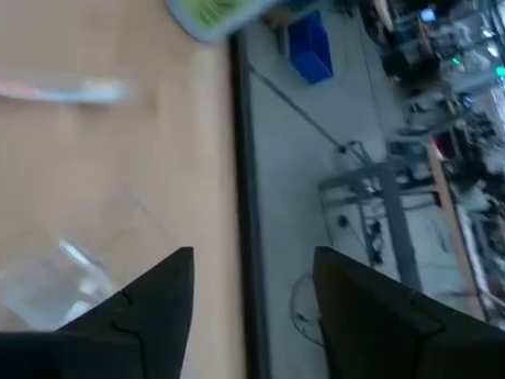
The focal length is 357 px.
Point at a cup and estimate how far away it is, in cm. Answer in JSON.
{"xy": [75, 275], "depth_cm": 23.4}
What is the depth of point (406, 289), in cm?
7.5
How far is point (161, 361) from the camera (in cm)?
7.0
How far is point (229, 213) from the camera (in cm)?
37.9
